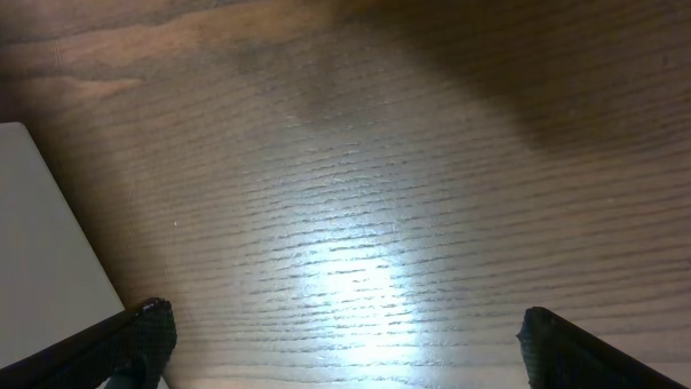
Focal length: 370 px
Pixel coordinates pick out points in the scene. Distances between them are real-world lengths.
A straight line from the point at (x=674, y=333) to the point at (x=331, y=291) would be 148 millimeters long.
The point at (x=341, y=287) has a depth from the camera of 176 millimeters.
The actual distance between the point at (x=239, y=118) and the point at (x=341, y=287) is close to 90 millimeters.
Relative to the camera, the point at (x=220, y=241) sits at a depth of 180 millimeters.
The 3D distance between the point at (x=220, y=241) and the point at (x=429, y=368) comes to 120 millimeters.
In this image, the depth of the point at (x=251, y=145) is roughly 163 millimeters.
As far as I can tell, the point at (x=239, y=118) is 160 millimeters from the camera.
The range from the camera to the point at (x=331, y=291) is 178 millimeters.
